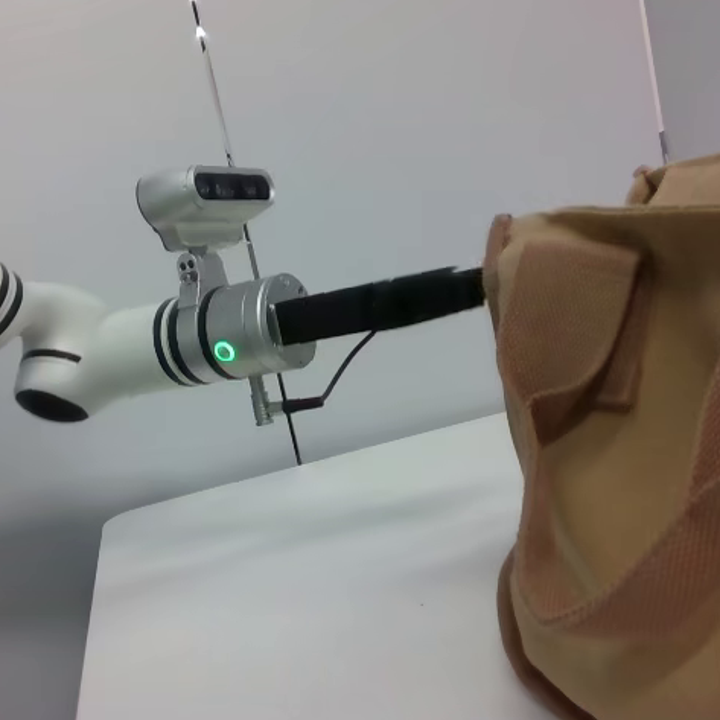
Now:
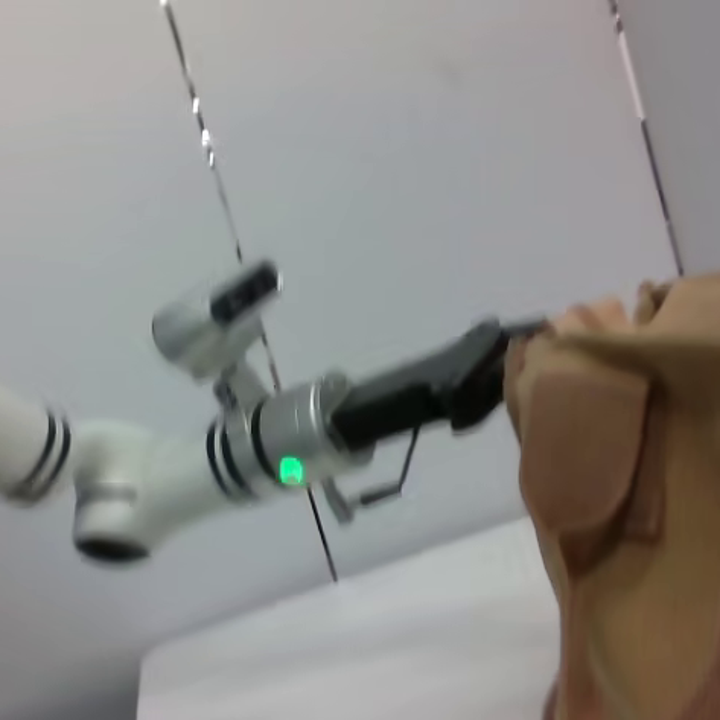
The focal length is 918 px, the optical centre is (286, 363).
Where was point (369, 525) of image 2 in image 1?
[336, 413]
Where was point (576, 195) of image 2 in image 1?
[571, 96]
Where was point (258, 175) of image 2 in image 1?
[250, 48]
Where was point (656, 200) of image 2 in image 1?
[650, 107]
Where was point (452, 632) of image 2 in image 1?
[412, 512]
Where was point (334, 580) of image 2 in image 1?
[298, 464]
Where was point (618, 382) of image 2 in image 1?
[608, 253]
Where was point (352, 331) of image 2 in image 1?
[335, 218]
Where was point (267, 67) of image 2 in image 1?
out of view
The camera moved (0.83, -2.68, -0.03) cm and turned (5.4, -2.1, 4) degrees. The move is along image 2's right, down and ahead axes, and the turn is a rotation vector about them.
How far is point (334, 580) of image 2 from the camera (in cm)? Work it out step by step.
Same point in image 1: (298, 464)
Lens distortion: small
Corrected for the turn = (298, 464) rotated by (-5.4, 2.1, -4) degrees = (342, 551)
Disparity in y = 551 - 580 = -29 px
Pixels from centre = 551 - 363 = 188 px
Depth = (focal length × move down - pixels from centre × move ahead) / disparity = (918 × (-2.68) - 188 × (-0.03)) / (-29) = (-2460.24 - (-5.64)) / (-29) = -2454.6 / (-29) = 84.6 cm
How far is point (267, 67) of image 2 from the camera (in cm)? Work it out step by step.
Same point in image 1: out of view, so can't triangulate
Depth by eye ≈ 84.6 cm
